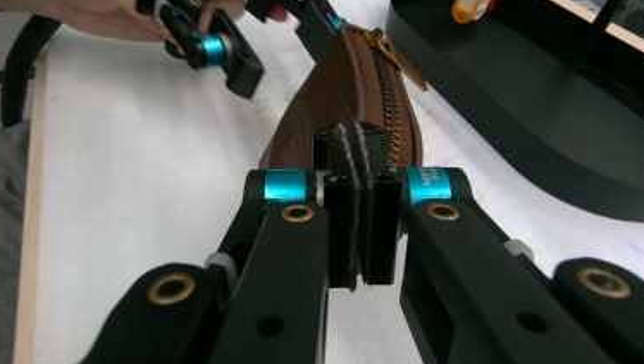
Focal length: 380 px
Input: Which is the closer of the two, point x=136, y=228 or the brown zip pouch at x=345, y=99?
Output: the brown zip pouch at x=345, y=99
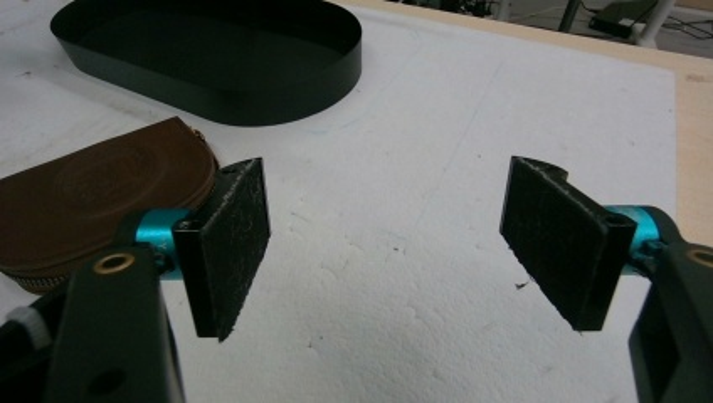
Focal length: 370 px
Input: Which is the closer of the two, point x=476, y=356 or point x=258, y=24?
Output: point x=476, y=356
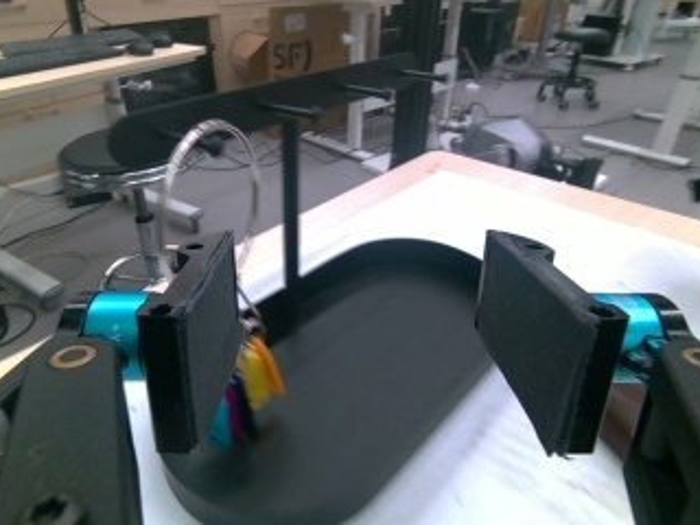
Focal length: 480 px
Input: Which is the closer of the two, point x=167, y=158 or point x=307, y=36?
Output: point x=167, y=158
